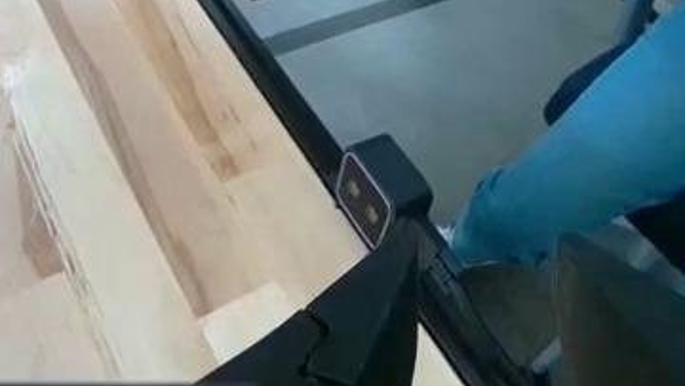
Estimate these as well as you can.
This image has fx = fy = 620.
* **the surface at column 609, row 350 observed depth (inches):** 3.1
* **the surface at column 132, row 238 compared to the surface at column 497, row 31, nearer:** surface at column 132, row 238
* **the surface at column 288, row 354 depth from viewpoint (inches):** 2.6
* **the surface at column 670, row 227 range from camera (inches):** 32.3
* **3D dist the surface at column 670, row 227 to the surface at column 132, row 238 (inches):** 29.3
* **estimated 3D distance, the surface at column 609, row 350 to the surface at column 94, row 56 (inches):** 16.4
